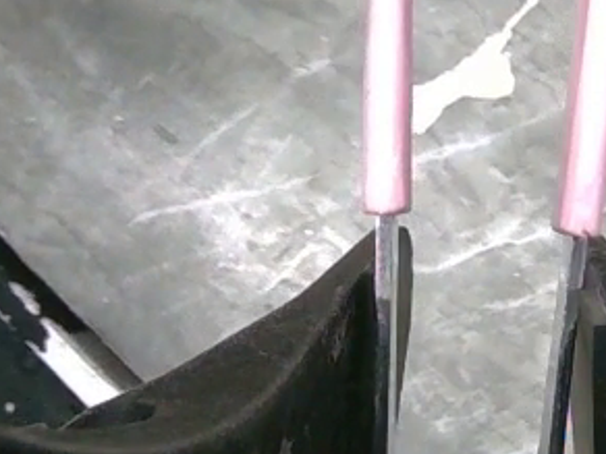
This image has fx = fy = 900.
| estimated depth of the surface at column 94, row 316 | 279 millimetres |
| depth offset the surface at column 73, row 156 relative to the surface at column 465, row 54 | 38 millimetres |
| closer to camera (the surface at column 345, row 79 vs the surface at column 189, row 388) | the surface at column 189, row 388 |
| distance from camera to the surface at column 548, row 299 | 238 millimetres |
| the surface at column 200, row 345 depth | 270 millimetres |
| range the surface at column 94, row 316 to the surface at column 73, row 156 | 46 millimetres |
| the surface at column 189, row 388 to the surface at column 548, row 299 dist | 167 millimetres |
